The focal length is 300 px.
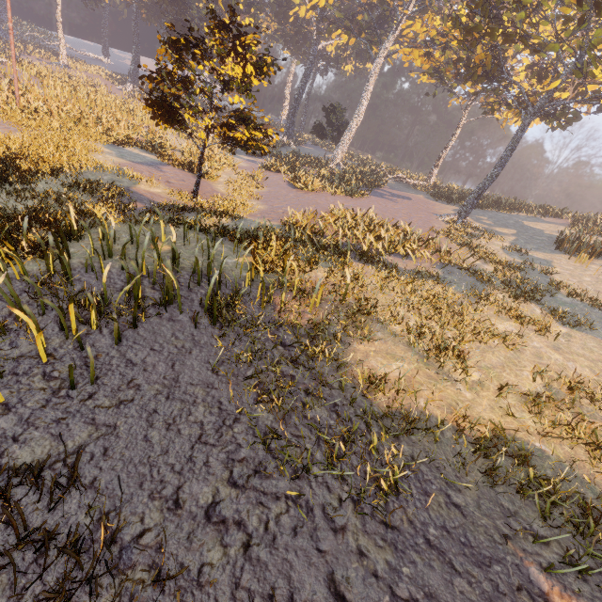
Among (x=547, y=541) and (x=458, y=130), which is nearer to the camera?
(x=547, y=541)

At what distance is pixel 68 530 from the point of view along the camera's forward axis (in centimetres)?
308

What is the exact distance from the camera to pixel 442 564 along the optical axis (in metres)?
3.42

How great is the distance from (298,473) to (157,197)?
530 inches

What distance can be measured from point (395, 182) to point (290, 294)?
104 ft

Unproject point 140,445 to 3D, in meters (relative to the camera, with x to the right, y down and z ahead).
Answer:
(-2.11, 1.90, 3.96)

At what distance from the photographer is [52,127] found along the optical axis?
17.0 metres

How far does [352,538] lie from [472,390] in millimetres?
4063

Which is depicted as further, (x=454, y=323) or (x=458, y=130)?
(x=458, y=130)

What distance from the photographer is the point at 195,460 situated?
3924 millimetres

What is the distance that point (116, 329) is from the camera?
524cm

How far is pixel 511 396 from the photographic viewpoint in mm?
6207

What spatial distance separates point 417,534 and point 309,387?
2526 mm

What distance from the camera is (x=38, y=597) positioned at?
2.65 m

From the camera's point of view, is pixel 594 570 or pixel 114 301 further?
pixel 114 301

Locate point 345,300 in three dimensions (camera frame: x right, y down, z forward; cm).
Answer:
(120, -1, 809)

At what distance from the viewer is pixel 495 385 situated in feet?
21.2

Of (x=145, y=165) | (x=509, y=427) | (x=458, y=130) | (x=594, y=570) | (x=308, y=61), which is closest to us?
(x=594, y=570)

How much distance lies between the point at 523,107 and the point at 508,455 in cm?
2597

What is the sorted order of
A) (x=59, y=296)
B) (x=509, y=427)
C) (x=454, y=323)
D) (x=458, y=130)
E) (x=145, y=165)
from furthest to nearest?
(x=458, y=130)
(x=145, y=165)
(x=454, y=323)
(x=59, y=296)
(x=509, y=427)

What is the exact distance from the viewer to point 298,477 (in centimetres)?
387

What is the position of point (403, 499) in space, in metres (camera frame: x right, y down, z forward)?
(1.37, 2.63, 3.99)

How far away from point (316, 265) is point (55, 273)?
6896mm
